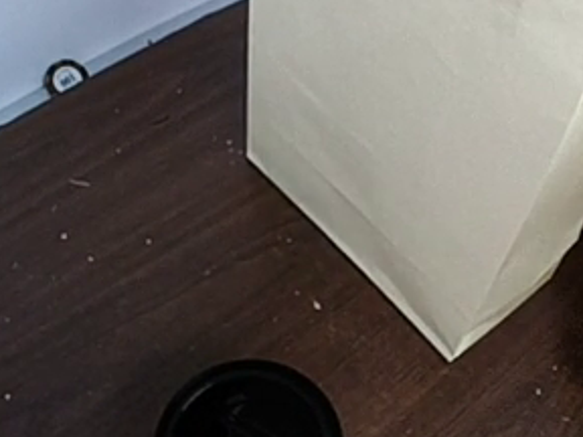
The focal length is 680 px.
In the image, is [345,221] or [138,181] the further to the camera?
[138,181]

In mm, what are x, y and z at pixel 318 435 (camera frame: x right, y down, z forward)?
(14, 101, 306)

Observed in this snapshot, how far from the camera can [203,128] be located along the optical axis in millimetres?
522

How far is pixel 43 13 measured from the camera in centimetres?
52.5

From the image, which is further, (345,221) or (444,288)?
(345,221)

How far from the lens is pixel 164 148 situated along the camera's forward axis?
1.664 feet

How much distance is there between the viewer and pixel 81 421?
1.209 feet

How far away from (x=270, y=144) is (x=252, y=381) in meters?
0.194

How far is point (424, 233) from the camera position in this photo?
360 mm

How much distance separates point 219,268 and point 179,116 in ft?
0.493

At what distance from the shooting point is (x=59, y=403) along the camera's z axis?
375 millimetres

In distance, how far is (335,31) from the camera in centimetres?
33.3

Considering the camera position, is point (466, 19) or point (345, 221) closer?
point (466, 19)

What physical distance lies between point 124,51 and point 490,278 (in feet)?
1.333

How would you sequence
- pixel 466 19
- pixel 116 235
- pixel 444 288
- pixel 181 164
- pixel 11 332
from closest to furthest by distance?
pixel 466 19 < pixel 444 288 < pixel 11 332 < pixel 116 235 < pixel 181 164

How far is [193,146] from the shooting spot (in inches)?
20.08

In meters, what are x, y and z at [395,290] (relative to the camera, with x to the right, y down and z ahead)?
(0.065, 0.044, 0.421)

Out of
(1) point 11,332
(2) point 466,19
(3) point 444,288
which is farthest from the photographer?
(1) point 11,332

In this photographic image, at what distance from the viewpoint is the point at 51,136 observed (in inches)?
20.14

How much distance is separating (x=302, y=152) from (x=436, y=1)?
7.06 inches

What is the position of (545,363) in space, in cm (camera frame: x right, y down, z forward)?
(16.5, 8.9, 41.2)

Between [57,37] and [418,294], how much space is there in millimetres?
373

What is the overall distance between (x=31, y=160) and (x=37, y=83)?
0.104 meters
